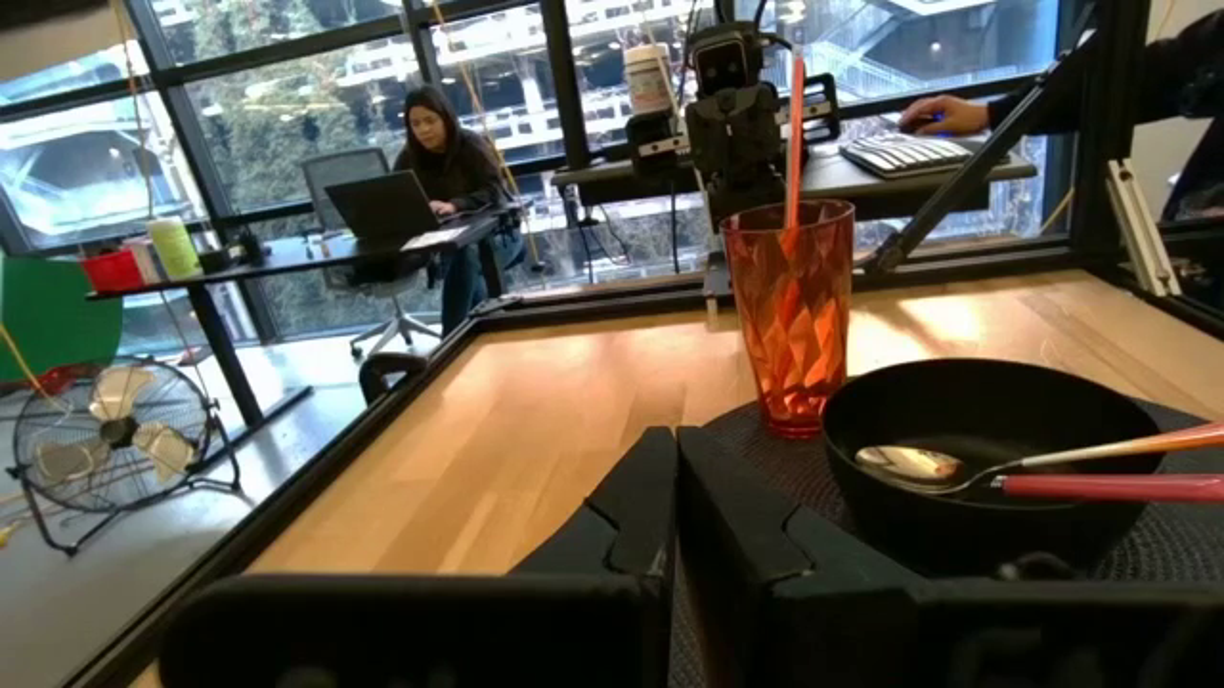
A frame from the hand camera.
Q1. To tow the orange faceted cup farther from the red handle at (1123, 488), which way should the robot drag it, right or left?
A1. left

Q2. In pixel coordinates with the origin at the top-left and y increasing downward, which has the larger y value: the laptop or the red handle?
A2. the red handle

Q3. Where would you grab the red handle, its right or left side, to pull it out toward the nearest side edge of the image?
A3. right

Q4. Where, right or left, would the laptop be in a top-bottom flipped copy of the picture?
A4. left

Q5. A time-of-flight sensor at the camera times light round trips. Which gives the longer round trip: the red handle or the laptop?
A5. the laptop

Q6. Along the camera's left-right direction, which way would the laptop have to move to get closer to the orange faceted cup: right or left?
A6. right

